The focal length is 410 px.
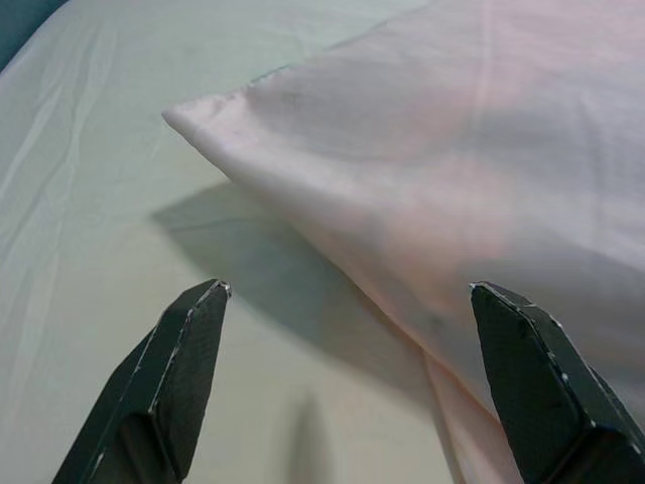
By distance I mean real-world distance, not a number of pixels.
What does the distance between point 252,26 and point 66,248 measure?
0.358m

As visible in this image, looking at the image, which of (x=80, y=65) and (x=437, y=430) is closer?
(x=437, y=430)

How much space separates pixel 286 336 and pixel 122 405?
6.23 inches

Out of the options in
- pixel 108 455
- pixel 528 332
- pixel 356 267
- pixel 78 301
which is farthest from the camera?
pixel 78 301

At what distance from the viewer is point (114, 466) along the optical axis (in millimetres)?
63

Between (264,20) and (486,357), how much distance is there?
52.5 centimetres

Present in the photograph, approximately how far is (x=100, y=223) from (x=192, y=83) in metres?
0.194

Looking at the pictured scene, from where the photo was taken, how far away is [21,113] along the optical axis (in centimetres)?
38.8

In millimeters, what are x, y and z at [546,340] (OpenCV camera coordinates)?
(41, 18, 78)

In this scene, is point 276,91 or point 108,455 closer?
point 108,455

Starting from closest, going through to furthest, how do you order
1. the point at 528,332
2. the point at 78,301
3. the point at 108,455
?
the point at 108,455 → the point at 528,332 → the point at 78,301

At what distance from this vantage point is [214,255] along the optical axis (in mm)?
261

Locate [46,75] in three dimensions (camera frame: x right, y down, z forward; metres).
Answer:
(-0.300, -0.180, 0.436)

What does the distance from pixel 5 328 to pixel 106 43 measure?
1.260ft

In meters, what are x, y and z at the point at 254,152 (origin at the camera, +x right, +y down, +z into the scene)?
(-0.034, -0.042, 0.190)

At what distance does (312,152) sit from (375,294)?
0.072 meters

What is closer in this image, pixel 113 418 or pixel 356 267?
pixel 113 418

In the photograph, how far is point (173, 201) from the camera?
0.972 ft

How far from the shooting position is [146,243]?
0.272 m

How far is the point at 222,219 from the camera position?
0.923 ft

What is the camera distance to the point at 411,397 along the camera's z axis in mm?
196

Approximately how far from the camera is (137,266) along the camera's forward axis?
26.0cm

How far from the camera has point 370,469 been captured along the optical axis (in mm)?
180
